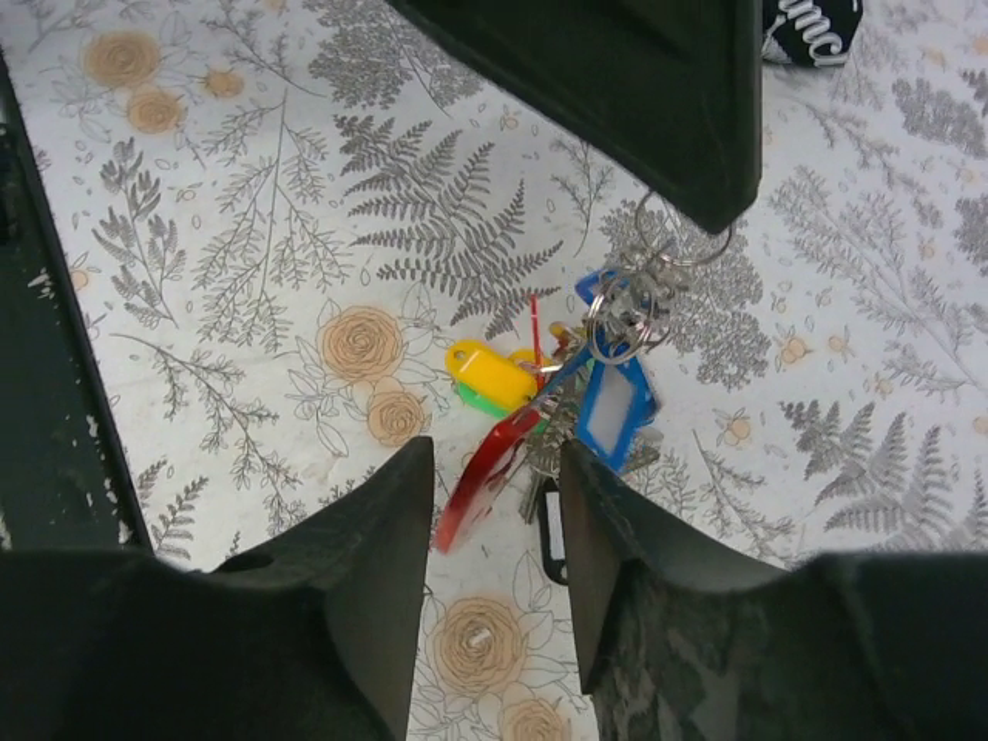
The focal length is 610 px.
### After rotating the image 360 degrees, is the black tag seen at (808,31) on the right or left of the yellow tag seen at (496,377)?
right

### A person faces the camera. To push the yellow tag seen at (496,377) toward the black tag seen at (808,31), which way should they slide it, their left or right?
left

